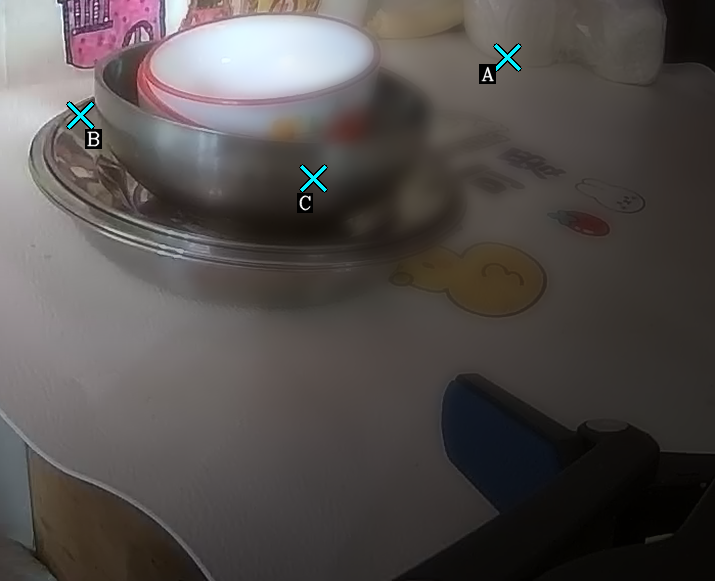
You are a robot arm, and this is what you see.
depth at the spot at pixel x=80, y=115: 0.290 meters
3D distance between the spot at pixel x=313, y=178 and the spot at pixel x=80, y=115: 0.113 meters
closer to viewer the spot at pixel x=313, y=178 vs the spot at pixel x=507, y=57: the spot at pixel x=313, y=178
